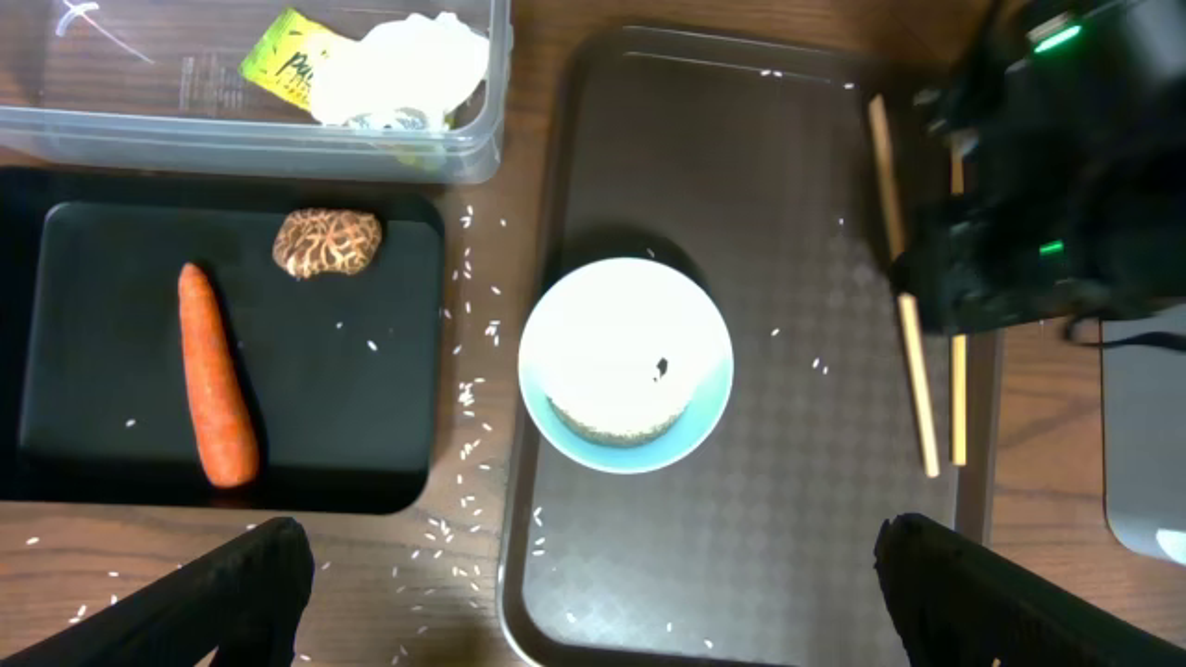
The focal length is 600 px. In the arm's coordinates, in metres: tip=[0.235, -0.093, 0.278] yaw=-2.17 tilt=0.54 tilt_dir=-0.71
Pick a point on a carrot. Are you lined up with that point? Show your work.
Carrot: pixel (228, 451)
Where the gripper would land: (566, 429)
Gap right in the image ≈ -0.194 m
Gap up in the image ≈ -0.014 m
Image right, in the arm's axes = (cos(yaw), sin(yaw)) = (cos(-2.17), sin(-2.17)) = (-0.564, -0.826)
Image up, in the arm's axes = (-sin(yaw), cos(yaw)) = (0.826, -0.564)
Move = gap right × image right + gap up × image up = -0.194 × (-0.564, -0.826) + (-0.014) × (0.826, -0.564) = (0.098, 0.168) m
New position = tip + move = (0.235, -0.093) + (0.098, 0.168) = (0.333, 0.075) m
Distance to move = √(0.098² + 0.168²) = 0.194 m
Lined up (within 0.02 m)? 0.194 ≥ 0.02, so no
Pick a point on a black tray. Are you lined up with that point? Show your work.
Black tray: pixel (104, 232)
Where the gripper would land: (566, 429)
Gap right in the image ≈ -0.289 m
Gap up in the image ≈ 0.119 m
Image right, in the arm's axes = (cos(yaw), sin(yaw)) = (cos(-2.17), sin(-2.17)) = (-0.564, -0.826)
Image up, in the arm's axes = (-sin(yaw), cos(yaw)) = (0.826, -0.564)
Move = gap right × image right + gap up × image up = -0.289 × (-0.564, -0.826) + 0.119 × (0.826, -0.564) = (0.261, 0.172) m
New position = tip + move = (0.235, -0.093) + (0.261, 0.172) = (0.496, 0.079) m
Distance to move = √(0.261² + 0.172²) = 0.313 m
Lined up (within 0.02 m)? 0.313 ≥ 0.02, so no
